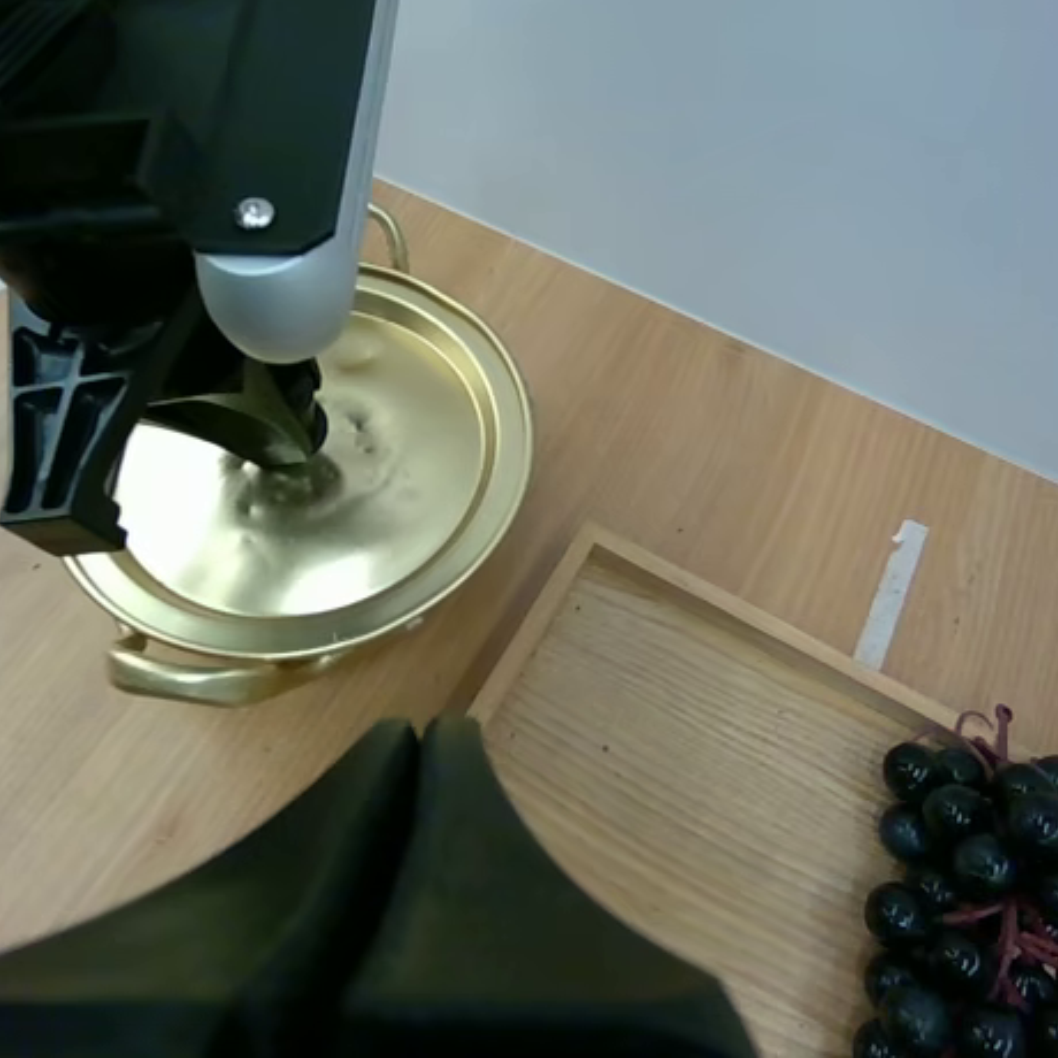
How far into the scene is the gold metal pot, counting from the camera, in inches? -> Roughly 11.5 inches from the viewpoint.
